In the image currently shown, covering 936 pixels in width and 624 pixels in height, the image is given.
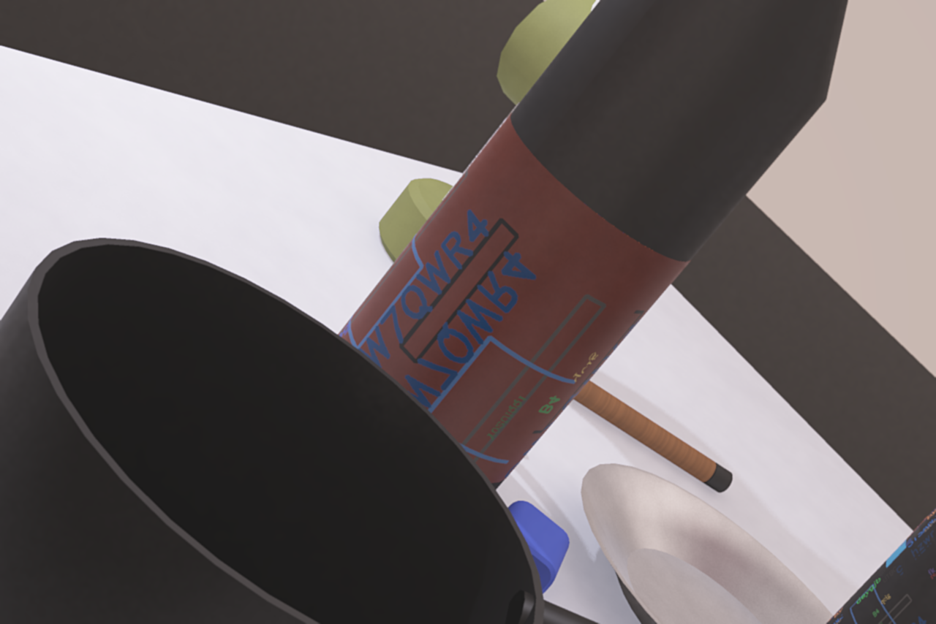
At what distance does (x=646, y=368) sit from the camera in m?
1.142

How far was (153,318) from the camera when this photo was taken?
0.580m

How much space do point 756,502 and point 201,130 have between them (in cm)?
37.4

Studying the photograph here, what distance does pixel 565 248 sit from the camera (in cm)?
68.3

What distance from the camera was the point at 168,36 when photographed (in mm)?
3262

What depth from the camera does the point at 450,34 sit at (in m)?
4.732

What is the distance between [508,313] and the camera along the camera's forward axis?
0.693 meters

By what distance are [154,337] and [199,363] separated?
0.019 meters

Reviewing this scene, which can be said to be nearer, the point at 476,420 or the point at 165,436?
the point at 165,436

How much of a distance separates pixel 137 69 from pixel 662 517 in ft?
7.400

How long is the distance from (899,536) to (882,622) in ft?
1.759

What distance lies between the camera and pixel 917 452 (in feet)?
14.364

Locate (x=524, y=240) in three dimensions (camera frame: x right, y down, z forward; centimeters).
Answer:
(2.1, -2.6, 68.7)

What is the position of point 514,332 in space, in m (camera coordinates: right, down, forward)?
(0.017, 0.007, 0.695)

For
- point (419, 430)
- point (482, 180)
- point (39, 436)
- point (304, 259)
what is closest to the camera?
point (39, 436)

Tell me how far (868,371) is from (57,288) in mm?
4347

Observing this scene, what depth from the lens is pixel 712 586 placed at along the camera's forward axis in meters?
0.909

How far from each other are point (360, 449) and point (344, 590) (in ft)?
0.150

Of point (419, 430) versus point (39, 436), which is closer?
point (39, 436)

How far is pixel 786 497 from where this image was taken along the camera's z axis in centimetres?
111.6

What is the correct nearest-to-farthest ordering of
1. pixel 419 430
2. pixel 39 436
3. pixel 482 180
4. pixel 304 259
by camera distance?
pixel 39 436
pixel 419 430
pixel 482 180
pixel 304 259

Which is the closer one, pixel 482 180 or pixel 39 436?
pixel 39 436

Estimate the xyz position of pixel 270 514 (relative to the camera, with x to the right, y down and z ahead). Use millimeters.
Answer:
(-64, 66, 615)
